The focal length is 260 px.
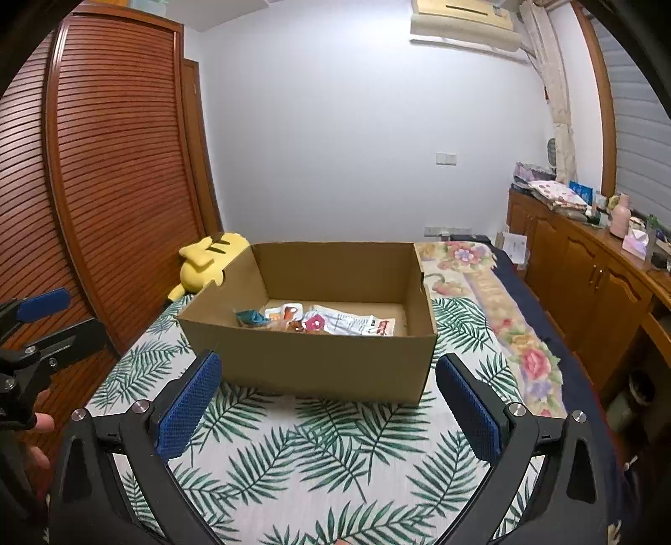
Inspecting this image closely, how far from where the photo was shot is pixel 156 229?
0.881 metres

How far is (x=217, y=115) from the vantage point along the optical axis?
1.748 metres

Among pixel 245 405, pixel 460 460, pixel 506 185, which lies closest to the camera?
pixel 460 460

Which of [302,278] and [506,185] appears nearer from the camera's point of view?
[302,278]

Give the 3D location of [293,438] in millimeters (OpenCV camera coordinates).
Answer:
(-42, 192, 264)

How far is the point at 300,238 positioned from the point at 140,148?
1611 millimetres

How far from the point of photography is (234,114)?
173.8cm

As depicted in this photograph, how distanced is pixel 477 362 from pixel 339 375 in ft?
0.718

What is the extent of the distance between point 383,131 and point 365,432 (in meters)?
1.950

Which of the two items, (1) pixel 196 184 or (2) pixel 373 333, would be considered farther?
(1) pixel 196 184

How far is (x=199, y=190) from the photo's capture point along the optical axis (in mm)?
1136

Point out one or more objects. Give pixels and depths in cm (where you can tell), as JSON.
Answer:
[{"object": "wooden cabinet", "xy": [587, 276]}, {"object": "floral quilt", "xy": [495, 302], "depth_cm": 84.9}]

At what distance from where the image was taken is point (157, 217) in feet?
2.906

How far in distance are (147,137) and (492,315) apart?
1511 mm

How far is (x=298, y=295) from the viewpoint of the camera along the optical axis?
516mm

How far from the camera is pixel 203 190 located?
1.912m

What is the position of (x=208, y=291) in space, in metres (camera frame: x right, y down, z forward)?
(-0.179, 0.020, 0.355)

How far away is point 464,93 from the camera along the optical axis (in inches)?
54.81
